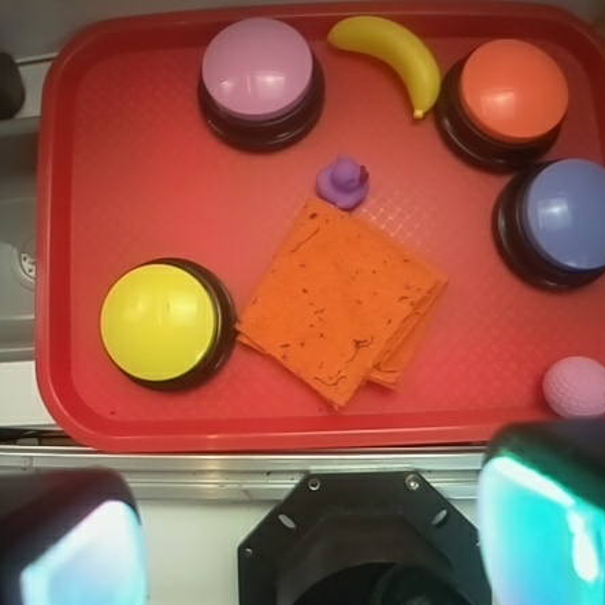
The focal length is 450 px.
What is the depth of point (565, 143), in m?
0.308
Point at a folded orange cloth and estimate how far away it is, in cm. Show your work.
Position in the image: (341, 305)
Opposite edges: (300, 379), (385, 233)
Size in pixels = √((385 - 300)² + (379 - 233)²) = 169 px
True size ≈ 10.5 cm
Distance from the camera = focal length · true size / size in pixels = 450 · 10.5 / 169 = 28.0 cm
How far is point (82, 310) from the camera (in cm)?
29.8
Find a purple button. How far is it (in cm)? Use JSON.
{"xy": [574, 214], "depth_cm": 26.8}
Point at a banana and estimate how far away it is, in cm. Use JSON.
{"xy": [393, 56], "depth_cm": 29.6}
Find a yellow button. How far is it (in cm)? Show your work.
Position in the image: (162, 322)
Opposite edges: (100, 325), (234, 325)
Size in pixels = 234 - 100 = 134 px
True size ≈ 7.9 cm
Distance from the camera = focal length · true size / size in pixels = 450 · 7.9 / 134 = 26.5 cm
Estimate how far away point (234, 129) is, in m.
0.290
